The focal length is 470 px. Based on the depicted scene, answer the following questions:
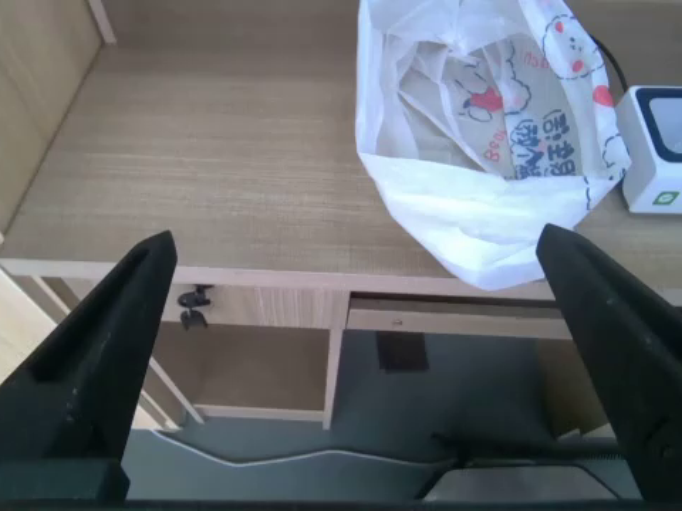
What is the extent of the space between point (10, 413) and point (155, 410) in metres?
0.838

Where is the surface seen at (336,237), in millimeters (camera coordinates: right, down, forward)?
(-5, -15, 412)

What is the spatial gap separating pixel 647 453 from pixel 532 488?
1.006m

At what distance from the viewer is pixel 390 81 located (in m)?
0.504

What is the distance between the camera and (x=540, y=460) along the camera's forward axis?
3.185ft

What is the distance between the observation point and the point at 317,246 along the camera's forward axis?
405 millimetres

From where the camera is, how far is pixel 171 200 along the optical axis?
421mm

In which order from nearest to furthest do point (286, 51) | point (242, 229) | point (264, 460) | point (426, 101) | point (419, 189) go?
1. point (419, 189)
2. point (242, 229)
3. point (426, 101)
4. point (286, 51)
5. point (264, 460)

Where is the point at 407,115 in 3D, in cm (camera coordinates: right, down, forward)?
(6.8, -14.6, 49.6)

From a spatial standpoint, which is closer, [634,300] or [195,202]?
[634,300]

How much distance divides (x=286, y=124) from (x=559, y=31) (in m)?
0.275

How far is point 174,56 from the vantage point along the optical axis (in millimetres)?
543

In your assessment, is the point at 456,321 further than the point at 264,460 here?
No

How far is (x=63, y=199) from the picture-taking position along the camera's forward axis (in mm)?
412

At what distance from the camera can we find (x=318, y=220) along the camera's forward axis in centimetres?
42.1

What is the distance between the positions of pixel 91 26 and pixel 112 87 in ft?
0.280

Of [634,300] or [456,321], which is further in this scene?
[456,321]

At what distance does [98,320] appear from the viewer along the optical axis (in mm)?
95

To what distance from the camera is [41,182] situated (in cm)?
42.0

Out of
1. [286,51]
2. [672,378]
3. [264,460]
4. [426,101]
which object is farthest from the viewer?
[264,460]

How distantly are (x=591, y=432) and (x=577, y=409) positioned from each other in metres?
0.047

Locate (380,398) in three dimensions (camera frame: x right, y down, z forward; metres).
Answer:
(0.084, 0.311, 1.017)
